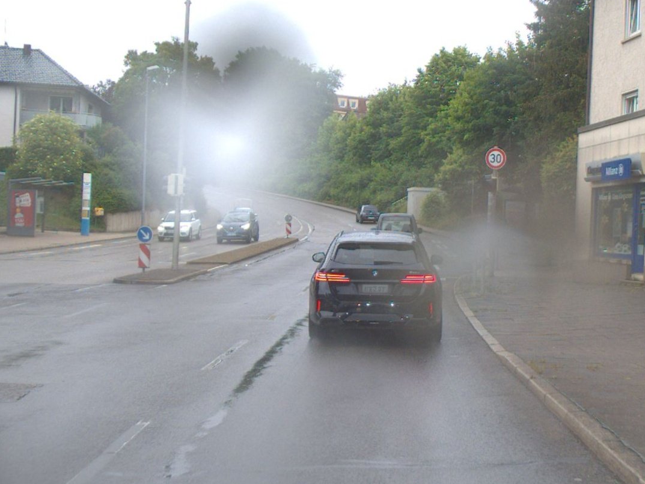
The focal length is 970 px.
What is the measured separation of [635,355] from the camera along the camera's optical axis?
36.9 ft

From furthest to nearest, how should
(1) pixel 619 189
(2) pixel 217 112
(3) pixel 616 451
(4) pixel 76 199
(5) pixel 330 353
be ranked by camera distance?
(2) pixel 217 112 > (4) pixel 76 199 > (1) pixel 619 189 > (5) pixel 330 353 > (3) pixel 616 451

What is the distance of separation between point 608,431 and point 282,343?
6337 millimetres

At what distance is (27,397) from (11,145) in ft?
194

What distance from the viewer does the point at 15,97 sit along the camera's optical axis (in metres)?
73.4

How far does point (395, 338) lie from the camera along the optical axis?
12.5 metres

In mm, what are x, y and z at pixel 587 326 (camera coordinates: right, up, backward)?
(4056, -1227, -14668)

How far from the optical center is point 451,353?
1228cm

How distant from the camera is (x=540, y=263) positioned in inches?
1322

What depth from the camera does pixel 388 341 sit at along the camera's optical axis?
12581mm

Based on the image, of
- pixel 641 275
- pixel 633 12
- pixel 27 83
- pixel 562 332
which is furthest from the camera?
pixel 27 83

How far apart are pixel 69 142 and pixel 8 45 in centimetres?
2032

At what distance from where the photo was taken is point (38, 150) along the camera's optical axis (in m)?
61.8

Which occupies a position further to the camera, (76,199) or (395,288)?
(76,199)

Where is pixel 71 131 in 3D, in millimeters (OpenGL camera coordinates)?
(-15837, 6675, -62531)

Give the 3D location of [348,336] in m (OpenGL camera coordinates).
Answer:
(0.35, -1.17, -12.52)

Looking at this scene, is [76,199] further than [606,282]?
Yes

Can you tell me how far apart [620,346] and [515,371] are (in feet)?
7.92

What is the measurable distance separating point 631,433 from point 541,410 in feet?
4.42

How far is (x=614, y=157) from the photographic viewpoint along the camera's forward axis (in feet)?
73.7

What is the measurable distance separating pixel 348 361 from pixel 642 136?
39.2 feet

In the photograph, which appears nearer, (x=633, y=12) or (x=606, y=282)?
(x=606, y=282)

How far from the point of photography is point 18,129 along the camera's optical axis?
73.6 m
